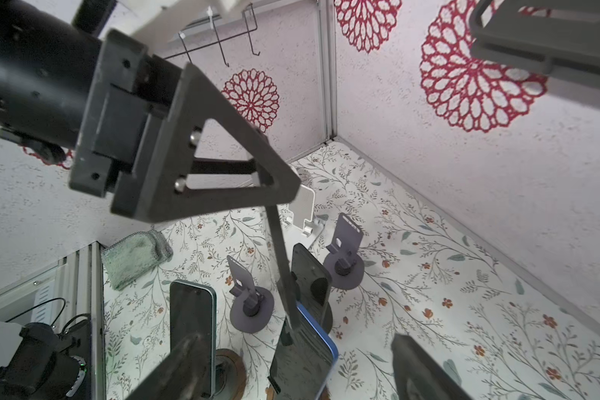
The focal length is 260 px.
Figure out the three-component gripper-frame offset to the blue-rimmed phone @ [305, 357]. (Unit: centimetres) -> right 0.6; down 17.8; forward 12.0
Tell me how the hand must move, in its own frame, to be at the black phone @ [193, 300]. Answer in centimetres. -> left 14.0; down 16.5; forward 18.5
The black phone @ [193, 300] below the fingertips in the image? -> no
